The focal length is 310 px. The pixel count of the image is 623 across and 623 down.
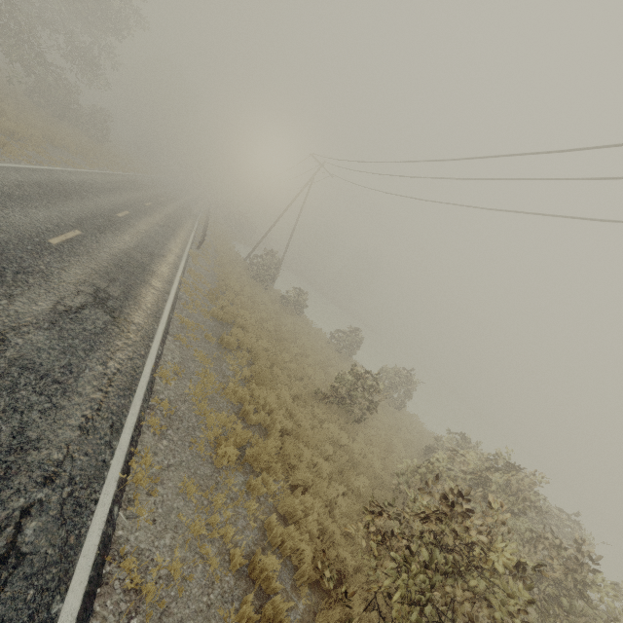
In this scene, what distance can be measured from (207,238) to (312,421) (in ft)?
74.0

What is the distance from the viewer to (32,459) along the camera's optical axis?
4109 mm

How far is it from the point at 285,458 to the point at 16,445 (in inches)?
206

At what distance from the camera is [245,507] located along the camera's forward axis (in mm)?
6000

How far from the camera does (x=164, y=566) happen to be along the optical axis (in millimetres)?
4281

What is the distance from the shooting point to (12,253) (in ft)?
24.3

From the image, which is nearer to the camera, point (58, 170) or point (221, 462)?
point (221, 462)

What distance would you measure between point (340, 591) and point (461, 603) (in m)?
2.01

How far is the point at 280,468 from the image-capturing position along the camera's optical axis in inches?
302

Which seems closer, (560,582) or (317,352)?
(560,582)

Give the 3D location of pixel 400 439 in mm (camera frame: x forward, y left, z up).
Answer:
(14328, -4097, -5888)

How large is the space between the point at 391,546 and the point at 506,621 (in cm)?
181

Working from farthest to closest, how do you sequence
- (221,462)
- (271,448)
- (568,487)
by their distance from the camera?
(568,487), (271,448), (221,462)

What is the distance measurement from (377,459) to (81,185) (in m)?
19.0

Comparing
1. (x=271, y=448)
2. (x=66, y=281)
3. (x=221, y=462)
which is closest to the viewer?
(x=221, y=462)

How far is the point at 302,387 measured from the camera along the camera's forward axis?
41.7 ft

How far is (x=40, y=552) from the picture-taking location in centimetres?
343

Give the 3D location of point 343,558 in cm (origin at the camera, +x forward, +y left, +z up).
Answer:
(639, -65, -506)

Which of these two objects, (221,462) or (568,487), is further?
(568,487)

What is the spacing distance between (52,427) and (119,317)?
4.08 m

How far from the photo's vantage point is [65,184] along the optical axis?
572 inches

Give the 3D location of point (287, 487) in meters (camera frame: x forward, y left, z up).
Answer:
(7.35, 0.56, -4.15)

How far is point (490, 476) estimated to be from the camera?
911 cm
